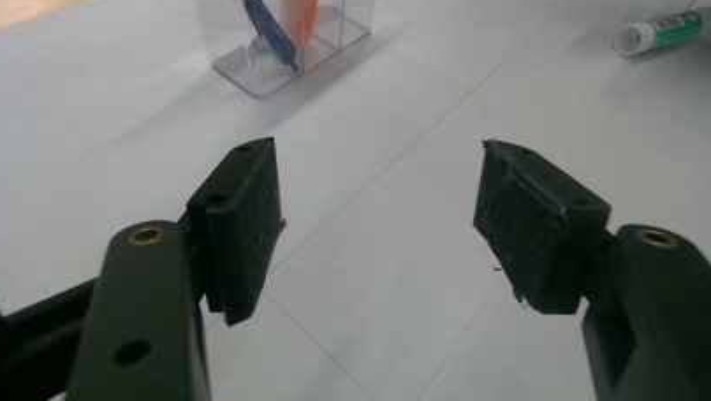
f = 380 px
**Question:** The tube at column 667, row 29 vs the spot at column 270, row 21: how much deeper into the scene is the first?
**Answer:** 3.2 inches

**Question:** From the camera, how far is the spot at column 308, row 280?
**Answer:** 7.7 inches

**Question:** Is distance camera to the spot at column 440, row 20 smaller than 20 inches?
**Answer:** yep

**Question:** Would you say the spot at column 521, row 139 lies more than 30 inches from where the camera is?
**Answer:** nope

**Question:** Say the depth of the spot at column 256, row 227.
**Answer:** 3.6 inches

